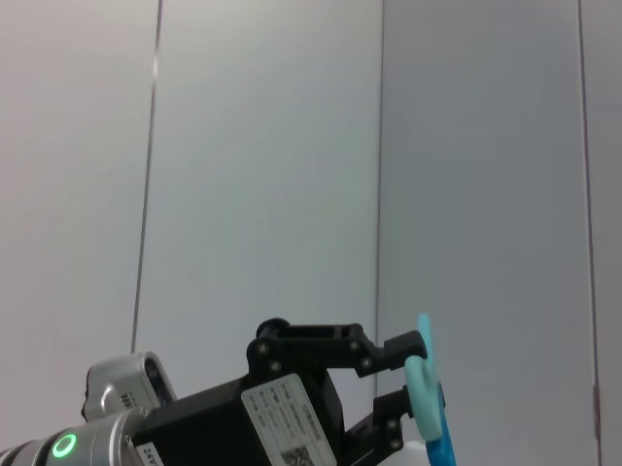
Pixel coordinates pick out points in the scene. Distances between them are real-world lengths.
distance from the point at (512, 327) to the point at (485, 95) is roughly 29 cm
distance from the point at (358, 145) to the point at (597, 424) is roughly 55 cm
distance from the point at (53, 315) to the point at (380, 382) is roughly 46 cm
